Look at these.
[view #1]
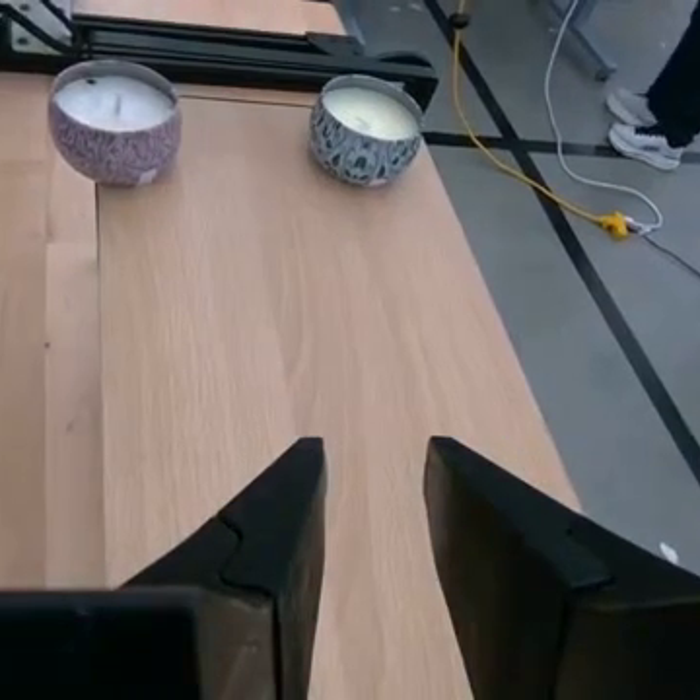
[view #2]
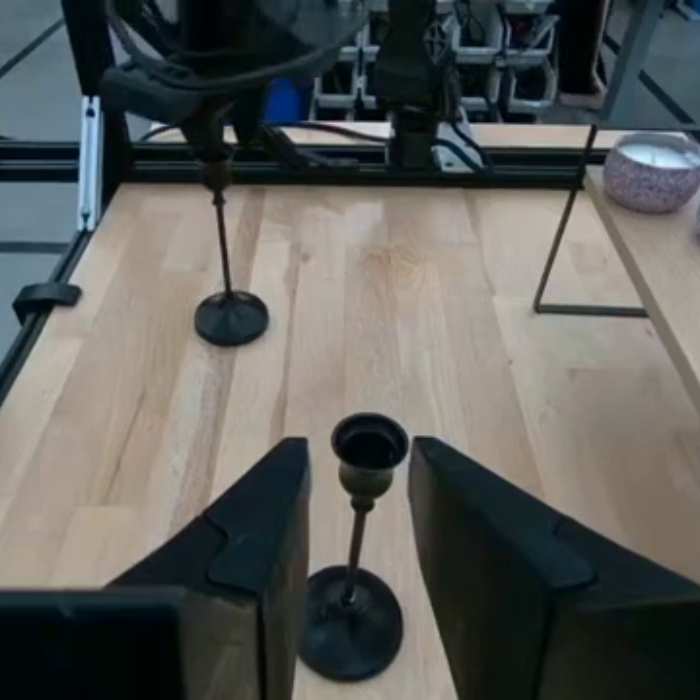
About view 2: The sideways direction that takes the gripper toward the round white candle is right.
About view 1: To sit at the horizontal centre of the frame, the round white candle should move right.
